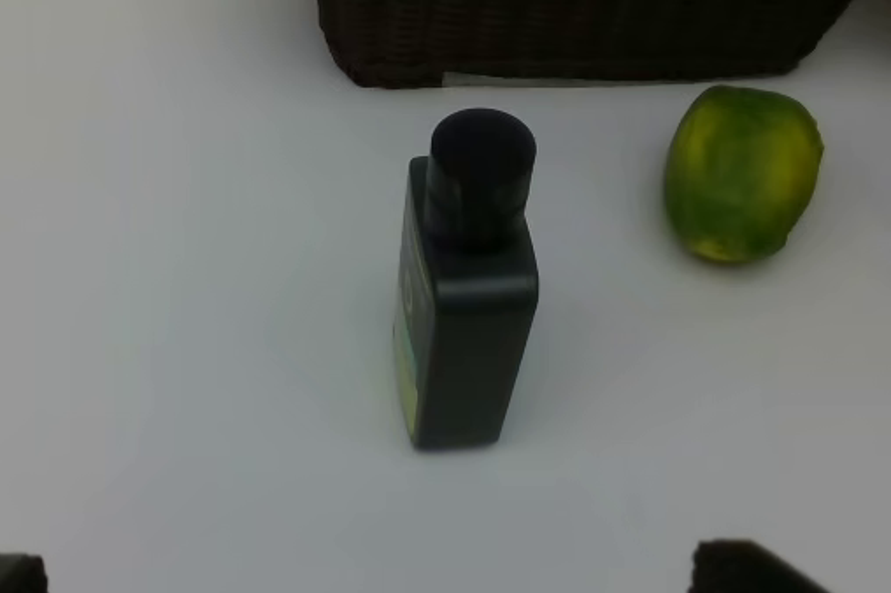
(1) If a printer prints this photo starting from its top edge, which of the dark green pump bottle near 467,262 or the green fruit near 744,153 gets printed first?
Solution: the green fruit
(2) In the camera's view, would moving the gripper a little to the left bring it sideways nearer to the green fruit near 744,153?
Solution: no
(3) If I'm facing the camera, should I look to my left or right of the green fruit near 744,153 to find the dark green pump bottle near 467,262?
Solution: right
